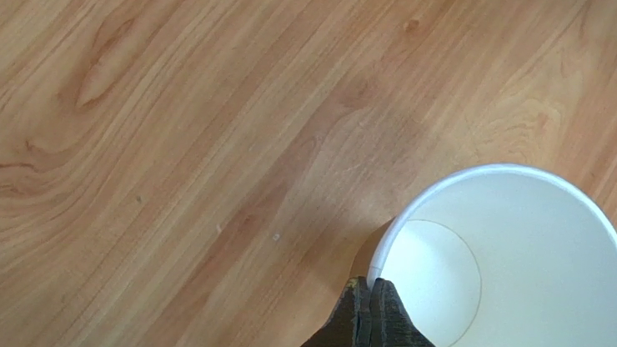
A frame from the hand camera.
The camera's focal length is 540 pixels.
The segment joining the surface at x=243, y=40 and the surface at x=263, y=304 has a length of 12.9 centimeters.
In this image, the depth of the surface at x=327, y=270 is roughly 26.8 centimeters.
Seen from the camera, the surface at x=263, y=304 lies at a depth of 26.1 centimeters.
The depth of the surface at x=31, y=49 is 26.2 centimeters.
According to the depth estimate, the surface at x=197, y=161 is 26.6 centimeters from the camera.
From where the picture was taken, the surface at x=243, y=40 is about 27.8 centimeters away.
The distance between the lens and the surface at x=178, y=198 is 26.2 centimeters.
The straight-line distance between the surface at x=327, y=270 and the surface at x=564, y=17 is 20.3 centimeters.
